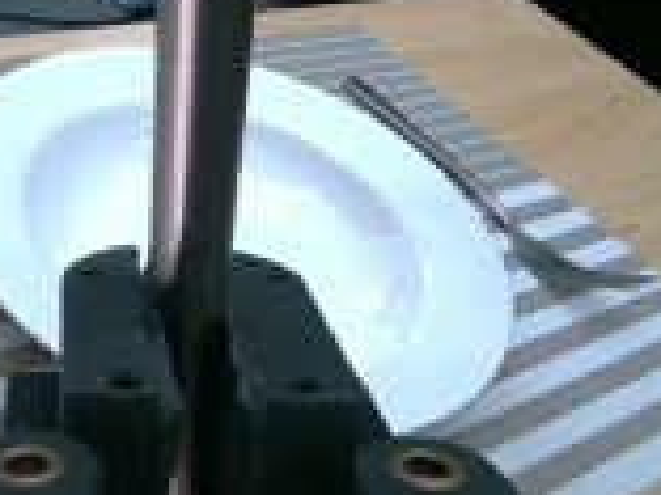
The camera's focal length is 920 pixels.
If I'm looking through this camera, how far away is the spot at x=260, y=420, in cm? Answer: Roughly 8.0 centimetres
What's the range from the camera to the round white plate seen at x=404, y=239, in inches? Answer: Roughly 14.9 inches
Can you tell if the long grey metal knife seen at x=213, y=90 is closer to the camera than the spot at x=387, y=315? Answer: Yes
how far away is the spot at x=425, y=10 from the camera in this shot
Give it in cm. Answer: Roughly 62.6 centimetres
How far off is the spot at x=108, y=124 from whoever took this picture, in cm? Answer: Roughly 36.8 centimetres
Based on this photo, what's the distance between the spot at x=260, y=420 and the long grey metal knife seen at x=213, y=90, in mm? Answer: Roughly 31 millimetres
